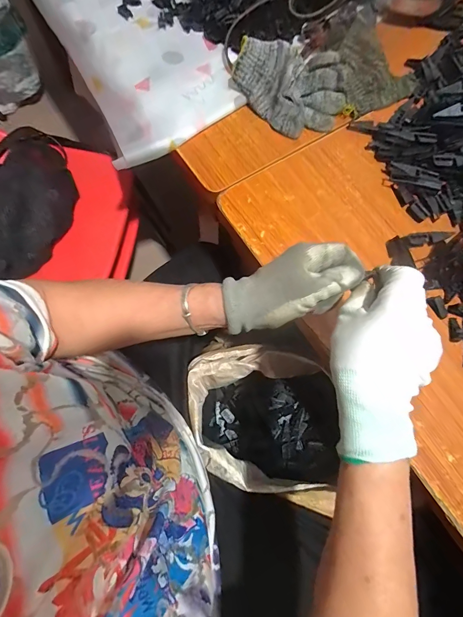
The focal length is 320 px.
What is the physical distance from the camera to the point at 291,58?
450mm

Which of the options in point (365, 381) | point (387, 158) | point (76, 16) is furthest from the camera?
point (76, 16)

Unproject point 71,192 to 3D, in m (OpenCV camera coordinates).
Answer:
(-0.315, -0.228, 0.625)

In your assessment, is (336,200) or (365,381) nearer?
(365,381)

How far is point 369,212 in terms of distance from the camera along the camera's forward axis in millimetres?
442

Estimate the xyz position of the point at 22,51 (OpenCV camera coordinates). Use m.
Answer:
(-0.612, -0.753, 0.931)

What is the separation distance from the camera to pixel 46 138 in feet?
2.01

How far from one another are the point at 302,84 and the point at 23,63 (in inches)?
38.74

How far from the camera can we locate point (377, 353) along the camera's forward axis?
0.807 feet

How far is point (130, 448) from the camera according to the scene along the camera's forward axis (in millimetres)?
280

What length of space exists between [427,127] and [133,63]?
0.43 metres

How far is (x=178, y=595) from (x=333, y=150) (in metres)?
0.54

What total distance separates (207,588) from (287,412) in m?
0.37

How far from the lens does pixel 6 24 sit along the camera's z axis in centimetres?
83.3

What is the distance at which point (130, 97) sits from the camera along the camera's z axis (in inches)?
18.97

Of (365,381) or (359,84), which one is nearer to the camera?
(365,381)

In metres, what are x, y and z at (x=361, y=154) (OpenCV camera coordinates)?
(0.189, -0.226, 0.465)

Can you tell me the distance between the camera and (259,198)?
43.5 centimetres

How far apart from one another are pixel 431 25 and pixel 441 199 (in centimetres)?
35.9

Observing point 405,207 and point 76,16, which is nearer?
point 405,207

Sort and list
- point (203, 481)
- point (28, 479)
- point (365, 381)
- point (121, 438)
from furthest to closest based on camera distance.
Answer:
point (203, 481), point (121, 438), point (365, 381), point (28, 479)

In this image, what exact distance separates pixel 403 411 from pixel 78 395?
0.849 ft

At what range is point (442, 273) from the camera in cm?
39.5
